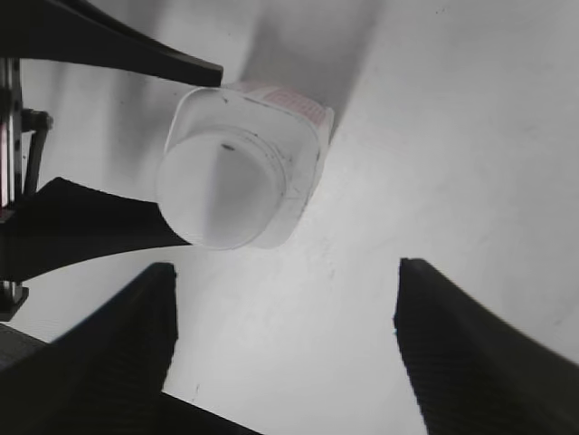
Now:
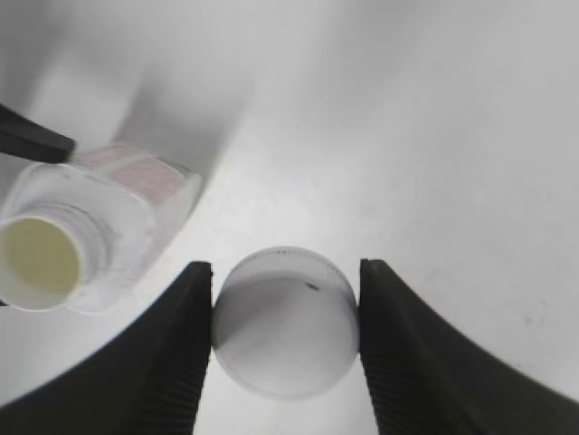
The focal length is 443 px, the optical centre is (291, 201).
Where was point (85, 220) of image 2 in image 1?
[258, 142]
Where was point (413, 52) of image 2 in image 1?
out of view
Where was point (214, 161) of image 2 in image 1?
[348, 90]
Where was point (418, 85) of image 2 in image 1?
out of view
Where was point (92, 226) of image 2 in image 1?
[266, 148]
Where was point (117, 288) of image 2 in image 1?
[287, 221]
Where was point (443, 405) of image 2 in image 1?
on the gripper
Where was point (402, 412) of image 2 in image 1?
on the gripper
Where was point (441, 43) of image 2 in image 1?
out of view
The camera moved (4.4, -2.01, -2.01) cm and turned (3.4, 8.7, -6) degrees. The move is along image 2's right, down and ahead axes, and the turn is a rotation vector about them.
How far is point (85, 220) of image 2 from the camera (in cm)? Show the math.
In image 1: (258, 142)
Lens distortion: small
With the camera's turn undone = (258, 142) rotated by (-3.4, -8.7, 6) degrees = (195, 161)
Disparity in x = 195 - 85 = 110 px
Pixels from centre = 195 - 291 = -96 px
Depth = (focal length × move right - pixels from centre × move ahead) / disparity = (443 × 4.4 - (-96) × (-2.01)) / 110 = (1949.2 - 192.96) / 110 = 1756.24 / 110 = 16.0 cm
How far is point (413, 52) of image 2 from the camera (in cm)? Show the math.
In image 1: out of view, so can't triangulate
Depth by eye ≈ 24.1 cm
